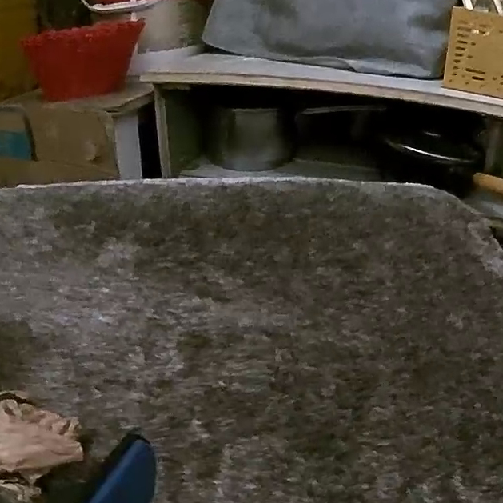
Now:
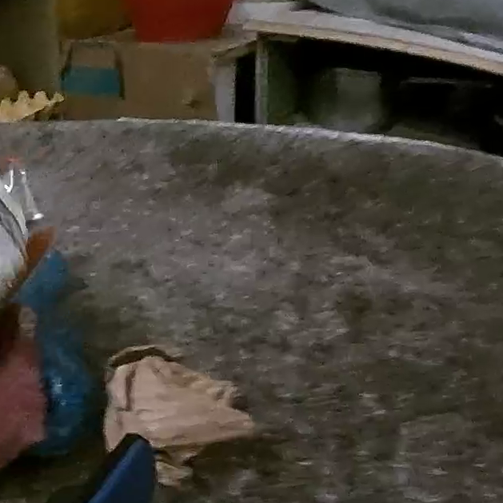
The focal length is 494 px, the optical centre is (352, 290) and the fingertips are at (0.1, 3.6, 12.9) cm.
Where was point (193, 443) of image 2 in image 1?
[37, 467]
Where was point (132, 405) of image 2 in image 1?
out of view
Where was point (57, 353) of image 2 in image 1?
out of view
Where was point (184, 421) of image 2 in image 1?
[26, 449]
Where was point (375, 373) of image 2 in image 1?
[203, 402]
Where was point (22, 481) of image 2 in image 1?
out of view
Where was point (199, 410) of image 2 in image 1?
[38, 440]
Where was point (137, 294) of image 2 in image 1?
[18, 349]
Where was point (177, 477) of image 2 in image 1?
[28, 495]
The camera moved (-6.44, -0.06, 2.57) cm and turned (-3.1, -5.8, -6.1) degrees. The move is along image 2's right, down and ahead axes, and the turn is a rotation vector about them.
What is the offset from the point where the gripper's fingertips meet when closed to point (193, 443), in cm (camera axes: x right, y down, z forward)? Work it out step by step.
In image 1: (37, 467)
Lens distortion: too large to triangulate
Estimated depth ≈ 14.8 cm
Right of the camera ≈ -5.1 cm
Down from the camera ≈ 4.9 cm
From the fingertips = (right, down, depth) - fingertips = (-5.1, 4.9, 14.8) - (0.1, 3.6, 12.9) = (-5.2, 1.3, 1.9) cm
Between the fingers? no
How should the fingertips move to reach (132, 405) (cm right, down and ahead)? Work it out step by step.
In image 1: out of view, so can't triangulate
Estimated depth ≈ 14.7 cm
Right of the camera ≈ -7.2 cm
Down from the camera ≈ 3.7 cm
From the fingertips = (right, down, depth) - fingertips = (-7.2, 3.7, 14.7) - (0.1, 3.6, 12.9) = (-7.3, 0.1, 1.8) cm
Between the fingers? no
